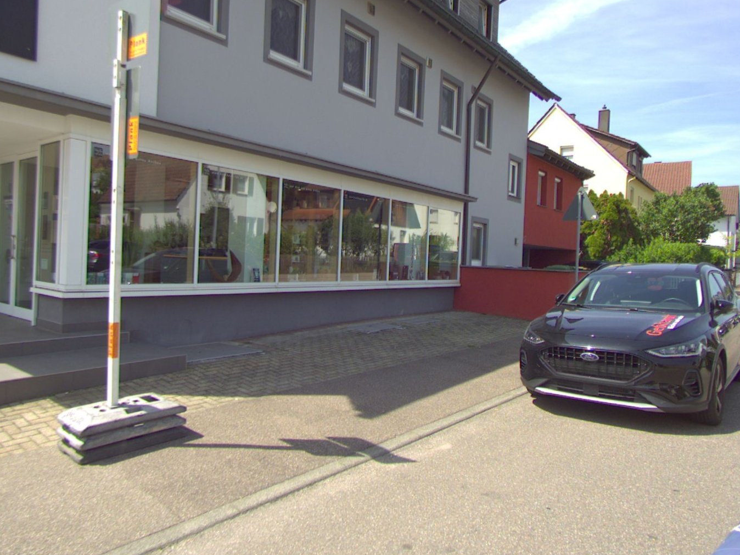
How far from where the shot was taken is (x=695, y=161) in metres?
50.8

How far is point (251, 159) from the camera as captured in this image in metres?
8.20

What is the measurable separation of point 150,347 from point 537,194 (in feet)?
50.0

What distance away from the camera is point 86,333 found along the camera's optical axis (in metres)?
6.12

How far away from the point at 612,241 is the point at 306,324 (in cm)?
2285

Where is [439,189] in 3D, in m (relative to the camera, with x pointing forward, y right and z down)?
(12.29, 1.53, -1.89)

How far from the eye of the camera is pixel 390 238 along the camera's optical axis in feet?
37.2

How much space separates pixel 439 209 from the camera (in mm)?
15238

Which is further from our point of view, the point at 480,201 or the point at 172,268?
the point at 480,201

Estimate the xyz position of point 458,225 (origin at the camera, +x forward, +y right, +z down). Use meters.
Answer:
(14.05, 2.20, -1.26)

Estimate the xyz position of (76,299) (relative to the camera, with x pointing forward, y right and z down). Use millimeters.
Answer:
(6229, -3524, 260)

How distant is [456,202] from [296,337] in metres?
6.65

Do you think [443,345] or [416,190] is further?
[416,190]

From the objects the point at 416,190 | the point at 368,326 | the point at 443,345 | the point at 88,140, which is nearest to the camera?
the point at 88,140

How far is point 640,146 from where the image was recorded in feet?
121

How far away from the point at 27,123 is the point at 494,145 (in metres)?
12.7

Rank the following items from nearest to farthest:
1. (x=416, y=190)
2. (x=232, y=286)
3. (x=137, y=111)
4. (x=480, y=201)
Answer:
1. (x=137, y=111)
2. (x=232, y=286)
3. (x=416, y=190)
4. (x=480, y=201)

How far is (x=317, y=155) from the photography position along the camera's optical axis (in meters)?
9.14

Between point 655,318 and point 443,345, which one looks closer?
point 655,318

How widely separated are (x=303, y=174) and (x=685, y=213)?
25.0m

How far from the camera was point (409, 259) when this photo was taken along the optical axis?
1233 cm

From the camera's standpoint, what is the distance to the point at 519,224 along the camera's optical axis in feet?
57.8

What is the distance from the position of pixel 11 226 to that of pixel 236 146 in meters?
3.41
